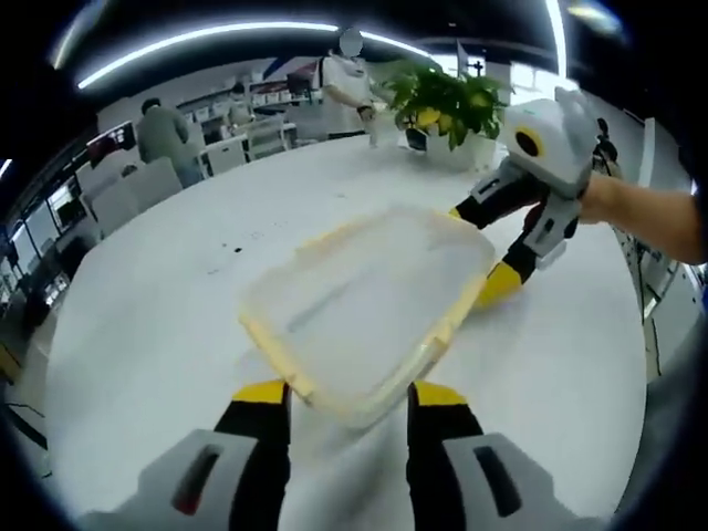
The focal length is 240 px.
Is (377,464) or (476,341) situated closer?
(377,464)

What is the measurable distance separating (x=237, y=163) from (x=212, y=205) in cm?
249.4

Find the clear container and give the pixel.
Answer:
(365, 304)

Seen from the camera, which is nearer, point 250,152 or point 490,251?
point 490,251

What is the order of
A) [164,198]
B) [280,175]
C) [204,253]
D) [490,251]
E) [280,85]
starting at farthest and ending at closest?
[280,85]
[164,198]
[280,175]
[204,253]
[490,251]

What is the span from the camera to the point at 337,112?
1281mm

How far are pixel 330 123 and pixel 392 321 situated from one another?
1647mm

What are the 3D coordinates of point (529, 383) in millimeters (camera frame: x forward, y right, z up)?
(135, 149, -90)

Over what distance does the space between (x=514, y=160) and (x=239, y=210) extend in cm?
44.5

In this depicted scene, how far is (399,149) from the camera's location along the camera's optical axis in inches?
29.02

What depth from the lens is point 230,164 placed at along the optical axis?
7.628 feet

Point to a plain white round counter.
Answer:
(144, 332)

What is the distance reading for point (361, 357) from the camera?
15.1 cm

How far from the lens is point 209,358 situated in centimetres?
17.3

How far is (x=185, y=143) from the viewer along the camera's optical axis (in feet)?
4.93

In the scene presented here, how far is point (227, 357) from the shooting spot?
176mm

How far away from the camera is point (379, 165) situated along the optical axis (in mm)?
567

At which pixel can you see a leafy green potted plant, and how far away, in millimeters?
(448,100), 394 millimeters

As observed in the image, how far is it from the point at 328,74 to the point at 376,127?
0.78m

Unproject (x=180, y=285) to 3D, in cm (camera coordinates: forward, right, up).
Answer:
(25.0, -22.4, -1.5)
